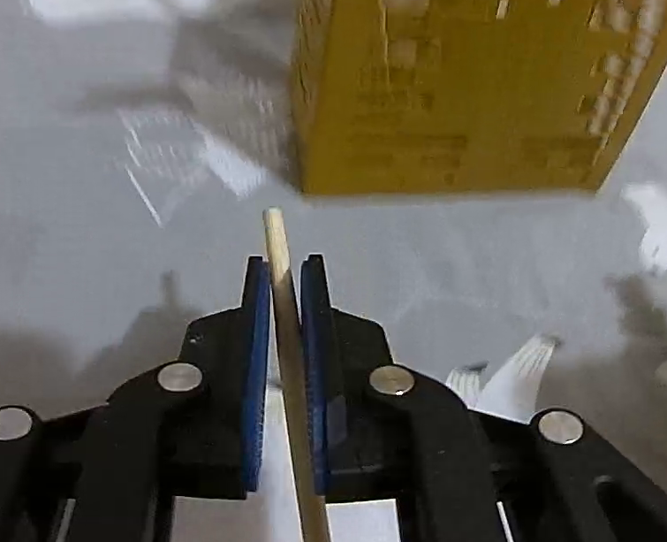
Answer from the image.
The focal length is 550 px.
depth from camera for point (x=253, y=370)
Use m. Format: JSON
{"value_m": 0.086}
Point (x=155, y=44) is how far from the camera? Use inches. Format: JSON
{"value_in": 10.2}
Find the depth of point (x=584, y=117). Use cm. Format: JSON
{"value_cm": 20.8}
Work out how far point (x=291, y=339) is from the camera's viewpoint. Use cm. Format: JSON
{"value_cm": 12.0}
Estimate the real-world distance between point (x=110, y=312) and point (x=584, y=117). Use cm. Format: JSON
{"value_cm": 20.2}
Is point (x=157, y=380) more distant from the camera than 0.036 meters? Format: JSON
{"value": true}
